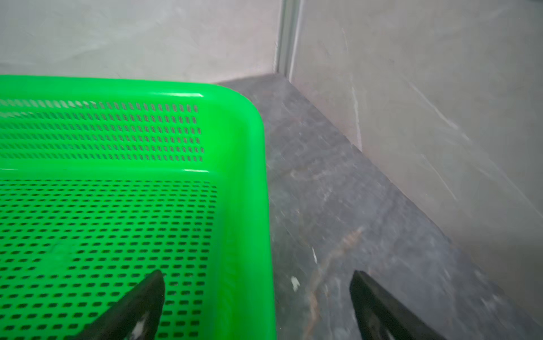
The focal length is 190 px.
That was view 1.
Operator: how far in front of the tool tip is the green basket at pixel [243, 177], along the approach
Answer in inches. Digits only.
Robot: 2.0
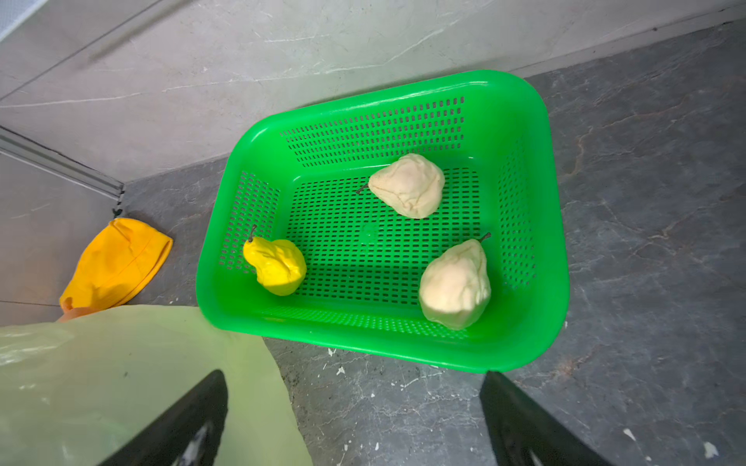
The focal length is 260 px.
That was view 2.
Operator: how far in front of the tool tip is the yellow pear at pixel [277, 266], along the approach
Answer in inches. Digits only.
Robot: 8.4
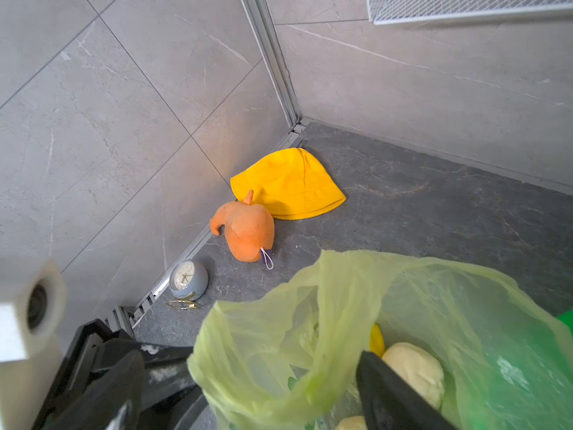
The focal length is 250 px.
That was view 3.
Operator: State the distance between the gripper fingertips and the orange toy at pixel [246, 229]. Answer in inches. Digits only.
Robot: 15.5
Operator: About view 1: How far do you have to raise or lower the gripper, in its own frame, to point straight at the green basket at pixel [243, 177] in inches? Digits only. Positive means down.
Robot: -1.0
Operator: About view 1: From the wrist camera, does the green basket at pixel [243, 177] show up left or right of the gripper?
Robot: left
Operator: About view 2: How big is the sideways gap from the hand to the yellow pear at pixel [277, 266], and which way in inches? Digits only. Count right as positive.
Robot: -4.2
